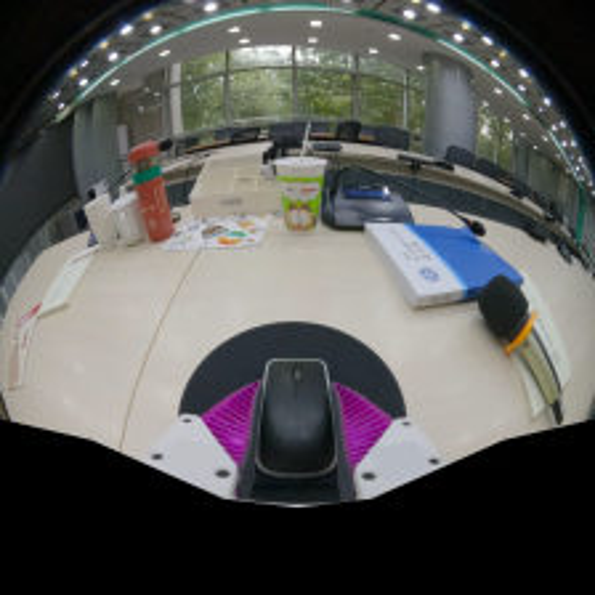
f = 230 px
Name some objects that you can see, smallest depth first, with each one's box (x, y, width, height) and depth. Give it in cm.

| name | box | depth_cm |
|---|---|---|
| round black mouse pad | [178, 321, 228, 96] | 22.4 |
| blue and white box | [364, 223, 159, 85] | 31.1 |
| red bottle | [130, 141, 45, 101] | 31.4 |
| green and white cup | [274, 157, 53, 77] | 34.3 |
| white mug | [112, 194, 34, 50] | 36.8 |
| black conference microphone | [329, 167, 157, 69] | 37.4 |
| black conference microphone | [157, 138, 16, 13] | 37.9 |
| beige box | [191, 165, 91, 53] | 48.6 |
| black office chair | [444, 146, 31, 24] | 221.5 |
| black office chair | [335, 120, 26, 21] | 221.9 |
| black office chair | [375, 125, 34, 26] | 230.1 |
| black office chair | [231, 128, 29, 15] | 230.3 |
| black office chair | [215, 128, 27, 13] | 323.7 |

